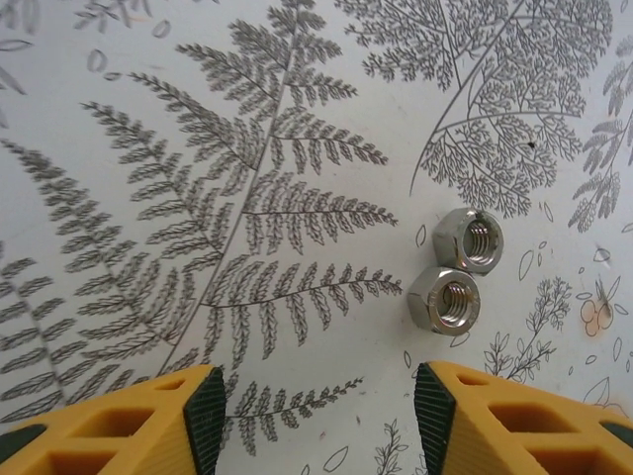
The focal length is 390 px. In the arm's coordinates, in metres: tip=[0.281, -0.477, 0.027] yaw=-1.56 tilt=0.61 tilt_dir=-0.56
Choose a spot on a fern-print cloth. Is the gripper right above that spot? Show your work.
Fern-print cloth: pixel (148, 198)
Where the gripper would land: (305, 371)
Offset right in the image ≈ -0.040 m
Offset up in the image ≈ 0.045 m
Image right, in the arm's axes = (cos(yaw), sin(yaw)) = (cos(-1.56), sin(-1.56)) = (0.011, -1.000)
Image up, in the arm's axes = (-sin(yaw), cos(yaw)) = (1.000, 0.011)
Move = offset right × image right + offset up × image up = -0.040 × (0.011, -1.000) + 0.045 × (1.000, 0.011) = (0.045, 0.040) m
Target = tip + move = (0.281, -0.477) + (0.045, 0.040) = (0.326, -0.437) m
Length of the move = √(0.045² + 0.040²) = 0.060 m
Lined up (within 0.02 m)? 0.060 ≥ 0.02, so no
